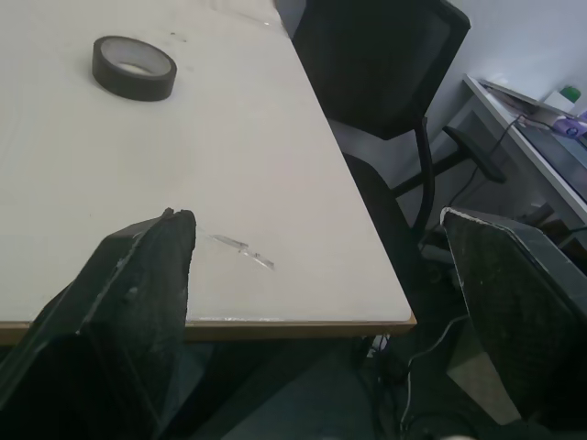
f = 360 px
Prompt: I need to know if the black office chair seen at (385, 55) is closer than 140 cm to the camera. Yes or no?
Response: yes

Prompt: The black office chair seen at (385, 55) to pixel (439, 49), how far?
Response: Around 145 mm.

